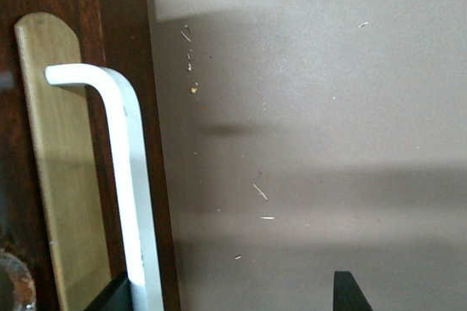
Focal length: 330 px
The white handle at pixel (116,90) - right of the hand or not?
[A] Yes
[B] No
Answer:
[B]
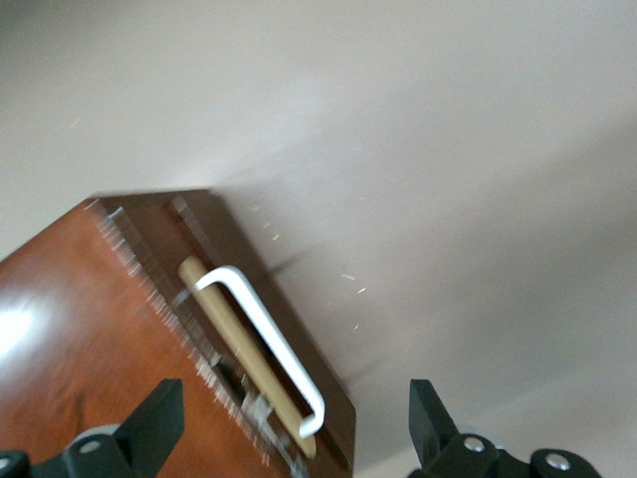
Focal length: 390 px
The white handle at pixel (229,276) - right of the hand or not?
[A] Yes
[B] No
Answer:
[B]
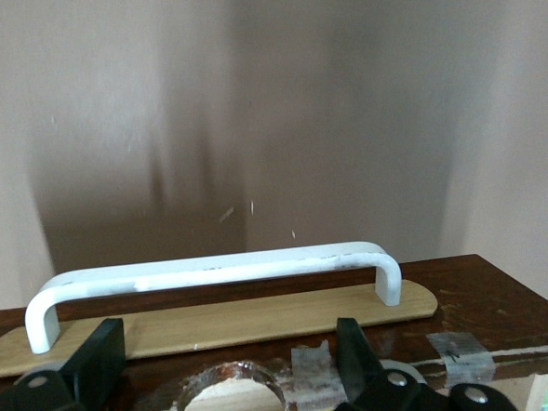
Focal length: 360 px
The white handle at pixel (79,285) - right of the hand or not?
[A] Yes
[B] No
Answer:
[B]
